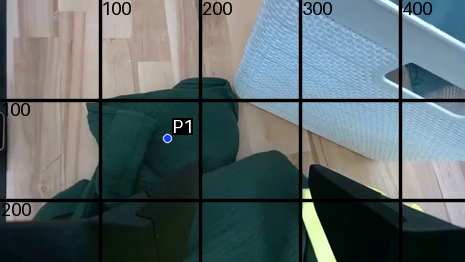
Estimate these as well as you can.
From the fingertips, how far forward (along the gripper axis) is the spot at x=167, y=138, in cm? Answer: 16.1 cm
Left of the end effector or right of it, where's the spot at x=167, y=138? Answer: left
